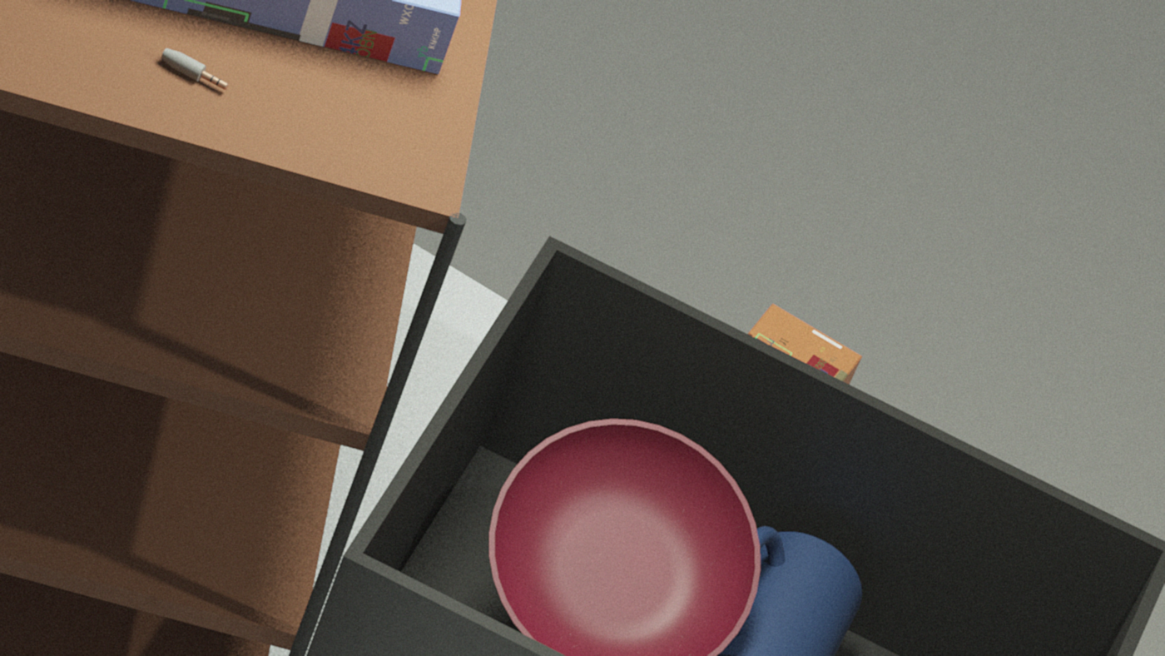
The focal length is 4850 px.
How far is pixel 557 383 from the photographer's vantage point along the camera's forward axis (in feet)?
9.278

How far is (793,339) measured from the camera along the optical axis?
9.333 ft

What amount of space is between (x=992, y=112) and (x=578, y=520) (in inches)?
79.86

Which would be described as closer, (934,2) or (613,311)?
(613,311)

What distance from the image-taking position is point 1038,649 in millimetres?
2813

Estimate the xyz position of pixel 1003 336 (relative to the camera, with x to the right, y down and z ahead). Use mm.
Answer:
(389, 8, 4473)

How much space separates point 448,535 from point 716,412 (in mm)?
173

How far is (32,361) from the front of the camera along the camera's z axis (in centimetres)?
259.3

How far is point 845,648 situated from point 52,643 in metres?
0.482

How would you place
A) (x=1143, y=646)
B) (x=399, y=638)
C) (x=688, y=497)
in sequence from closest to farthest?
(x=399, y=638) → (x=688, y=497) → (x=1143, y=646)

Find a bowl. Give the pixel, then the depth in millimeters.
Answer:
(624, 544), 2734 millimeters

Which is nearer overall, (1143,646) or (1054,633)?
(1054,633)

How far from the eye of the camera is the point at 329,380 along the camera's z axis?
2424 mm

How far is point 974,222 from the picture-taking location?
457.4 cm

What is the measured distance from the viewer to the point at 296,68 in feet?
7.692

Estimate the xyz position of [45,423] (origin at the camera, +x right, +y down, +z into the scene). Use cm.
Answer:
(-28.4, 5.0, 256.4)

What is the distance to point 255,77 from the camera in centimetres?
233.1

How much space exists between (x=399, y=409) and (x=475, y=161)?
5.127ft
